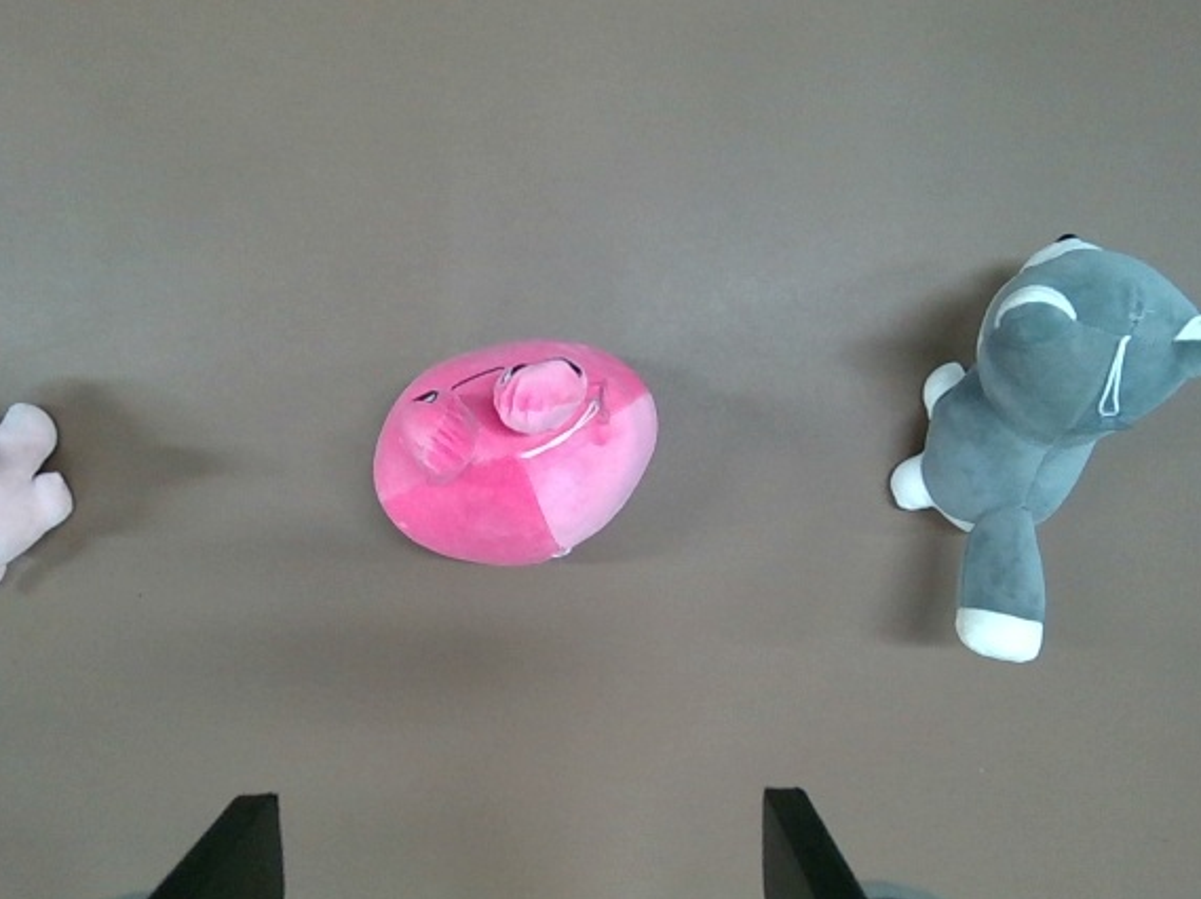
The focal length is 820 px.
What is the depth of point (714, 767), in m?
0.66
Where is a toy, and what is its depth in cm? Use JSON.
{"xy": [513, 450], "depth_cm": 46.6}
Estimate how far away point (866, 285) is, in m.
0.60
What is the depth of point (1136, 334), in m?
0.45
